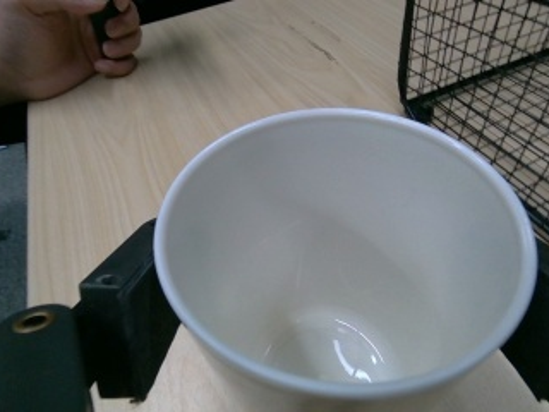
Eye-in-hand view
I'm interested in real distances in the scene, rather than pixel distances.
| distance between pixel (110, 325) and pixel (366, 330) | 0.09 m |
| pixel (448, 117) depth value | 0.26 m |
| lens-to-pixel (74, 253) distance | 0.22 m |
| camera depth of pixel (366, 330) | 0.12 m |
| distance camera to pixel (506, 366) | 0.15 m |
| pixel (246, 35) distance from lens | 0.39 m |
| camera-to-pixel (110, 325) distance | 0.06 m |
